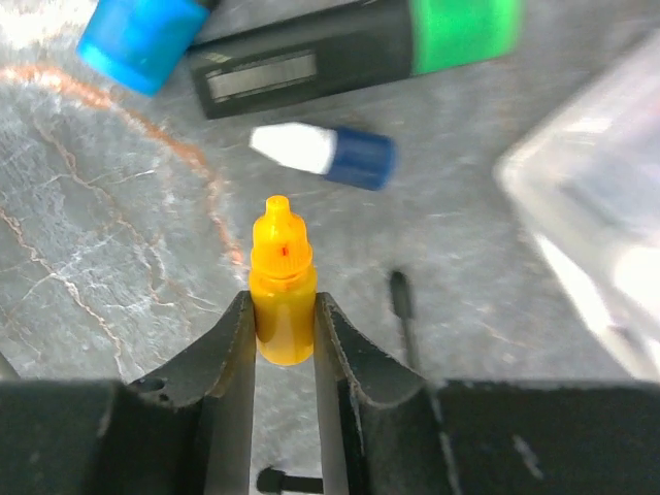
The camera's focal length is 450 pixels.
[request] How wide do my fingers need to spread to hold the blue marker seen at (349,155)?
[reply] 1.7 centimetres
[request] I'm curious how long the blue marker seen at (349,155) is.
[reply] 5.5 centimetres
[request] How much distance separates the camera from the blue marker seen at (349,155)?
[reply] 16.6 centimetres
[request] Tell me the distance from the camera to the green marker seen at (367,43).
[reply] 14.4 centimetres
